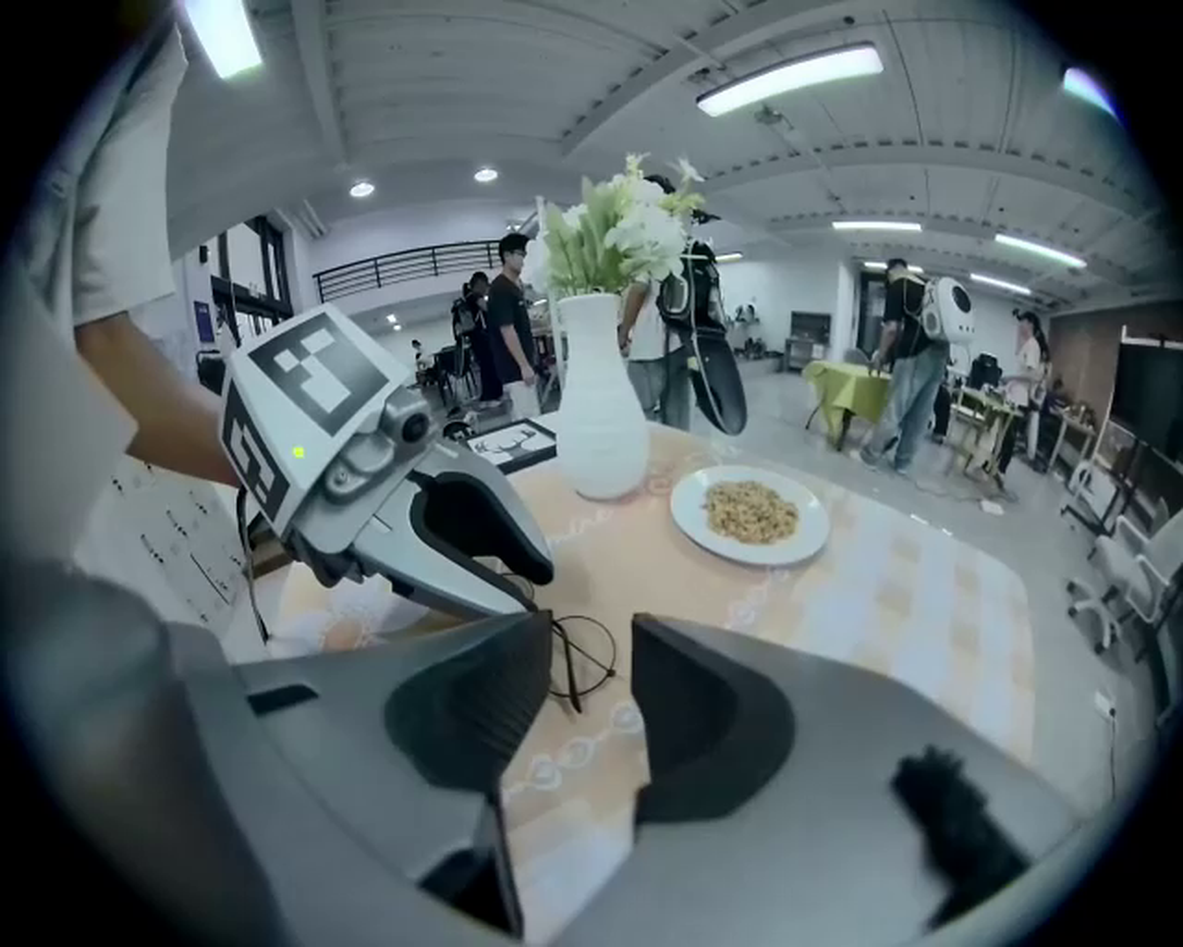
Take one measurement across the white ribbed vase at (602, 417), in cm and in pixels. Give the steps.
Physical size ≈ 19.5 cm
Edges: (602, 295), (602, 498)
Size in pixels = 498 - 295 = 203 px
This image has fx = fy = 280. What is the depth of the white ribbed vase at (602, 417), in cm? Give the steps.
Distance = focal length * physical size / size in pixels = 280 * 19.5 / 203 = 26.9 cm
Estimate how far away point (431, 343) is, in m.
4.626
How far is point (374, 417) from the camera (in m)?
0.113
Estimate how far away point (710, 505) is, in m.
0.258
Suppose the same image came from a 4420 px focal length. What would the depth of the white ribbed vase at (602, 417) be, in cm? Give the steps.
Distance = focal length * physical size / size in pixels = 4420 * 19.5 / 203 = 424.6 cm
